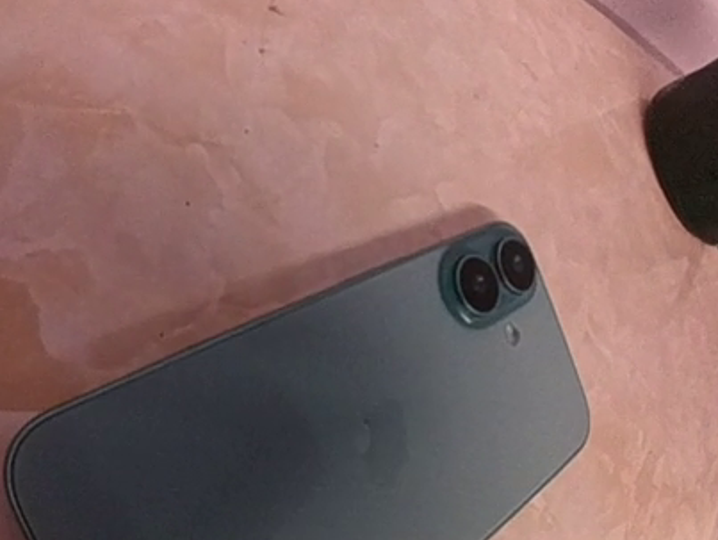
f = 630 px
Prompt: What's farther from the viewpoint: the spot at (617, 230) or the spot at (278, 312)?
Response: the spot at (617, 230)

Prompt: Say which is nearer to the lens: the spot at (476, 91) or the spot at (177, 405).
Response: the spot at (177, 405)

Prompt: Identify whichever of the spot at (542, 432) and the spot at (301, 423) lies farther from the camera.
Response: the spot at (542, 432)

Prompt: Could you estimate how far the spot at (558, 537) is from the camera in millimetres?
Response: 167 millimeters

